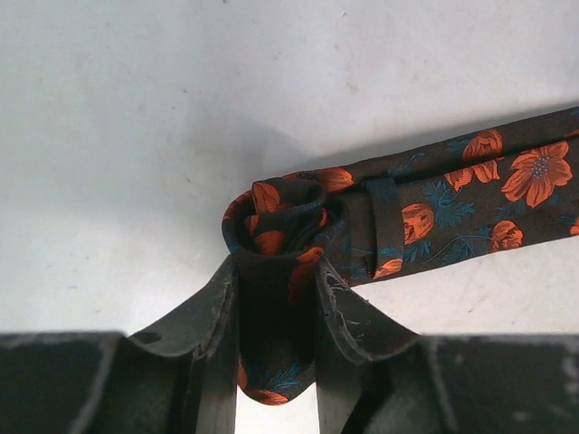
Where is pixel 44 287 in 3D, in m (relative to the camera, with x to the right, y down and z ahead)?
(-0.106, 0.030, 0.166)

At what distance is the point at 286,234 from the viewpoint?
0.136m

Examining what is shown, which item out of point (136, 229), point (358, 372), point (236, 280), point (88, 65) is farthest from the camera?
point (136, 229)

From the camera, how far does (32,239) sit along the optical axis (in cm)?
15.9

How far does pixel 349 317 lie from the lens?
0.085 metres

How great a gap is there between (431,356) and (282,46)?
14.8cm

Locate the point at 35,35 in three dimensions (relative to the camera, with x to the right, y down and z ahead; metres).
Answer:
(-0.091, -0.065, 0.138)

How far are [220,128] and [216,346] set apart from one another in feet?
0.357

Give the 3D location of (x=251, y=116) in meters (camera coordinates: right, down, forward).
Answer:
(-0.016, -0.043, 0.165)

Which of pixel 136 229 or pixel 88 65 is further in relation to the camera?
pixel 136 229

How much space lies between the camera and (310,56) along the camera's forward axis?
163 millimetres

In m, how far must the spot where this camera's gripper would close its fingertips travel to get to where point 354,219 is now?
0.043

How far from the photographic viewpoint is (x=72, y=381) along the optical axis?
0.107 ft

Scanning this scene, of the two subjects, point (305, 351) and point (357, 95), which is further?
point (357, 95)

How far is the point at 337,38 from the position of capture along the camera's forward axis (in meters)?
0.164

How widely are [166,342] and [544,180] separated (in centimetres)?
20.4

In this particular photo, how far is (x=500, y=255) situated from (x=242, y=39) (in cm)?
18.1

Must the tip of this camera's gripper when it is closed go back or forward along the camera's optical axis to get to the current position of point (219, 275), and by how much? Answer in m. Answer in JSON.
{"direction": "back", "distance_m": 0.032}

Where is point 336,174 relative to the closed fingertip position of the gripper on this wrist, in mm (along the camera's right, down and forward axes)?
(25, -37, 26)

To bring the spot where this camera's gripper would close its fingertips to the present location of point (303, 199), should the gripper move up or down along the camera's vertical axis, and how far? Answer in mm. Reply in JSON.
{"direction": "up", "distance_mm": 25}

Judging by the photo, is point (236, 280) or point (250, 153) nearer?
point (236, 280)

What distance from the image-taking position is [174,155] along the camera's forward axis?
162mm

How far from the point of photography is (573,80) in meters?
0.198

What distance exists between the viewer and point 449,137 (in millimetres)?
191

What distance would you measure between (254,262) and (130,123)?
0.080 meters

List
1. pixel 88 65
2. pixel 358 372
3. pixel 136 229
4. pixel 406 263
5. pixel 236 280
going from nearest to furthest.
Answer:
pixel 358 372, pixel 236 280, pixel 88 65, pixel 136 229, pixel 406 263

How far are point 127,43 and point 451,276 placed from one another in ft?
0.642
